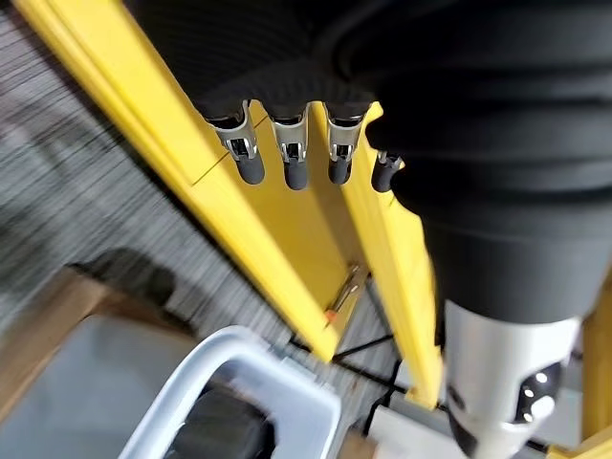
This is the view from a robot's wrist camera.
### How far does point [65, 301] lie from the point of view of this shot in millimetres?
approx. 469 mm

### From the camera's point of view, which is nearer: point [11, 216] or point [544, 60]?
point [544, 60]

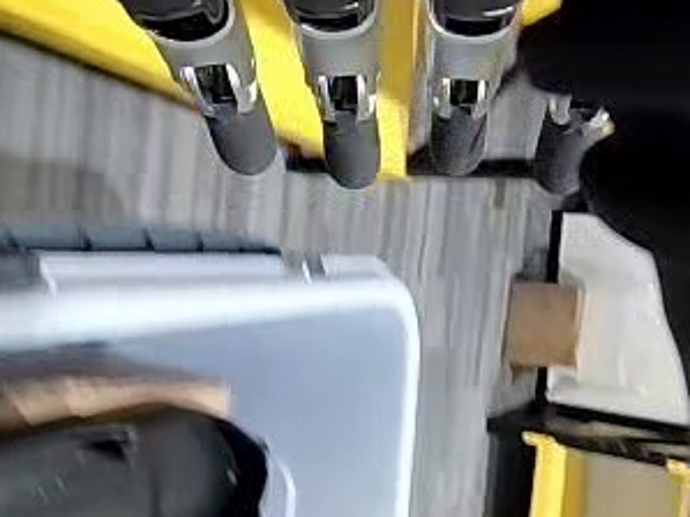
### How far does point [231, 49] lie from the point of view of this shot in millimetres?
approx. 138 mm

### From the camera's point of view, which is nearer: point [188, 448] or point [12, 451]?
point [12, 451]

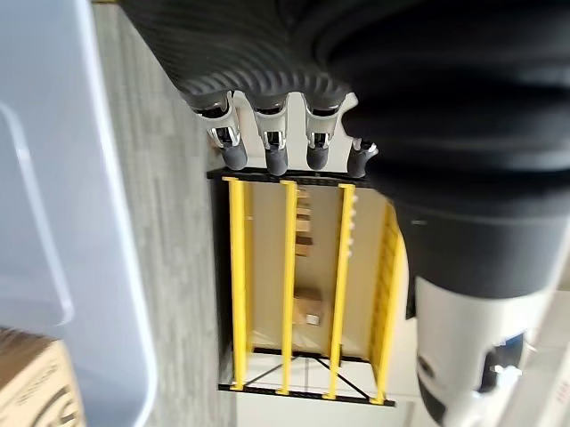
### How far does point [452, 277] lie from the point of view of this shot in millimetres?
approx. 61 mm

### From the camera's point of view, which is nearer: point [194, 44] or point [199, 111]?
point [194, 44]

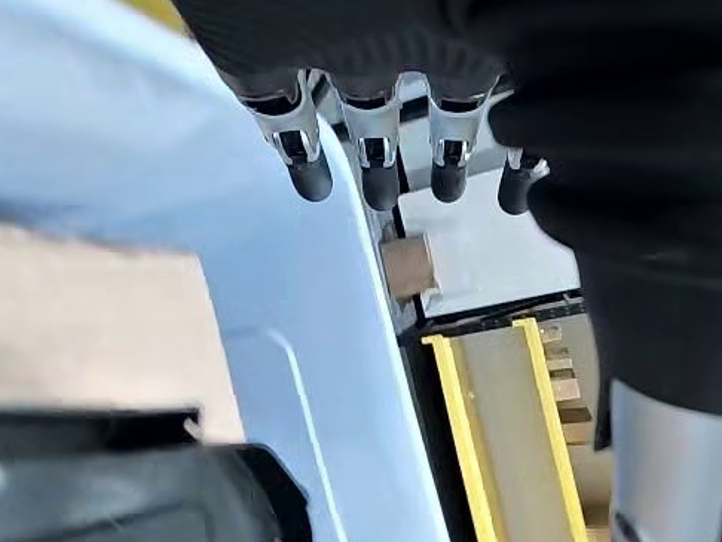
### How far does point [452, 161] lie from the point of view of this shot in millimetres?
approx. 168 mm

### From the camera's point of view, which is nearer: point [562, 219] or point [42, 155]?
point [562, 219]

